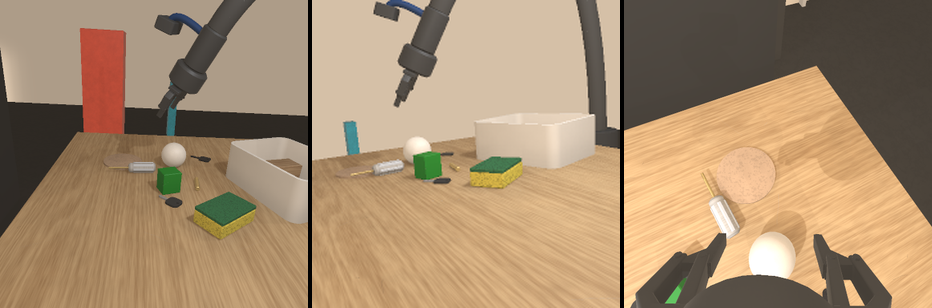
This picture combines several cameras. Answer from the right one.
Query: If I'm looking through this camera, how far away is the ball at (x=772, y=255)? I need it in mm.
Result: Its depth is about 202 millimeters.
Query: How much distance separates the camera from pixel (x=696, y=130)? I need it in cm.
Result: Around 31.2 centimeters.
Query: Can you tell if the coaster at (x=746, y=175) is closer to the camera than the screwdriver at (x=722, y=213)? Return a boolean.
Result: false
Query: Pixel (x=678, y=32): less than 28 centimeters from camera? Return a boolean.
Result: false
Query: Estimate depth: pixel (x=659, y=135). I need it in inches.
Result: Close to 12.0 inches.
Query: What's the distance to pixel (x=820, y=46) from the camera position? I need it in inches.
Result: About 61.9 inches.
